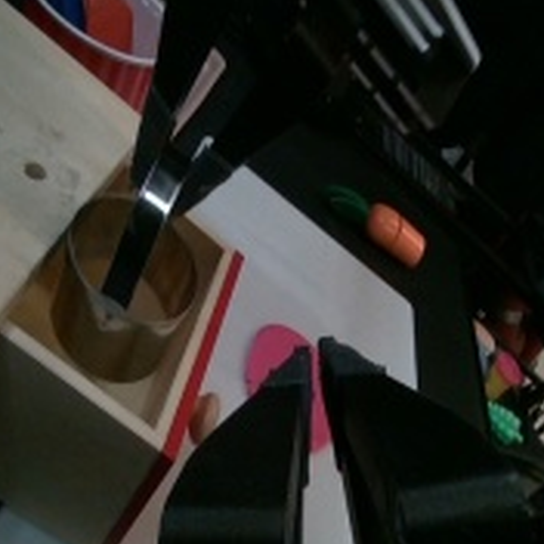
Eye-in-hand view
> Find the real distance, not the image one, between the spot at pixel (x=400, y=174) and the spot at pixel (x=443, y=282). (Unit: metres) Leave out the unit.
0.124
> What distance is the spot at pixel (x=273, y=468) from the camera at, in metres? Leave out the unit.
0.082
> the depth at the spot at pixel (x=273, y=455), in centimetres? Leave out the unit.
8.5
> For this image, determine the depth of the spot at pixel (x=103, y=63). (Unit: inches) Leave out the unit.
10.6
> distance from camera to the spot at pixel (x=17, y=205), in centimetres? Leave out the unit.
18.1
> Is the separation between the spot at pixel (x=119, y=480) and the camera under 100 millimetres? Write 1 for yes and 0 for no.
0
